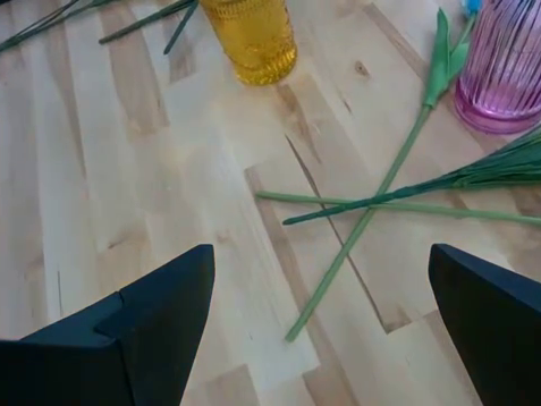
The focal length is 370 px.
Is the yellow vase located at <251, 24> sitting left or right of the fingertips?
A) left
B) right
A
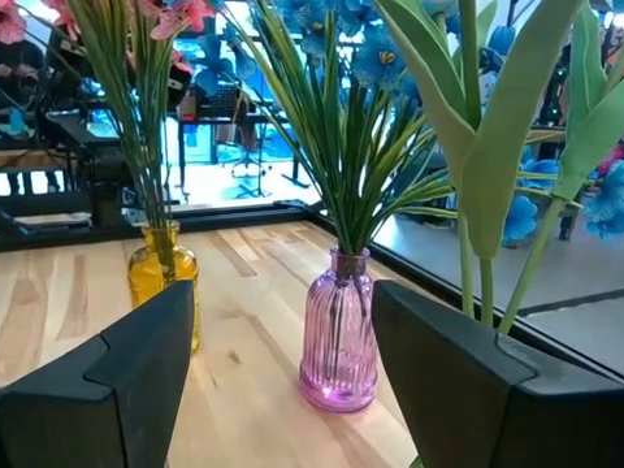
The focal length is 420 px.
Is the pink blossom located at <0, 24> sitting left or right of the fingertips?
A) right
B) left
B
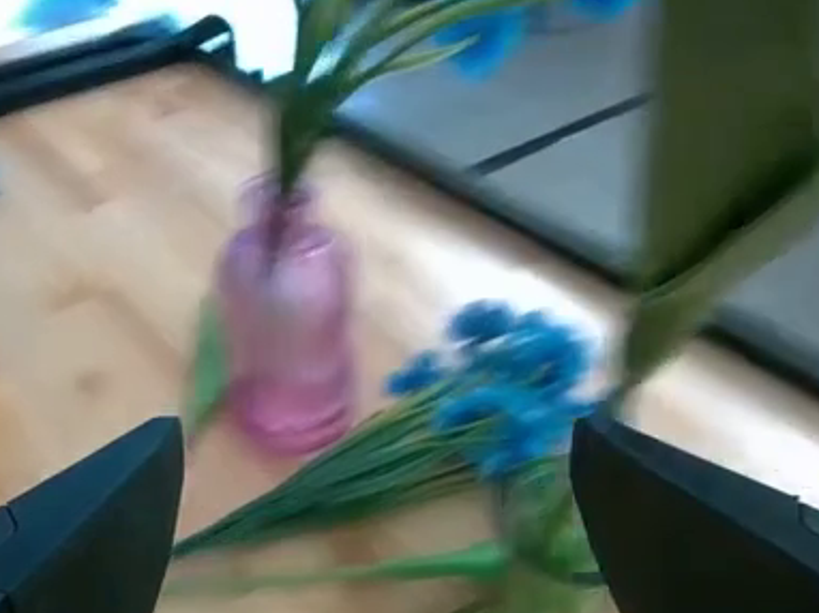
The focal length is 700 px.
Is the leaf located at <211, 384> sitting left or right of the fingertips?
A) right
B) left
B
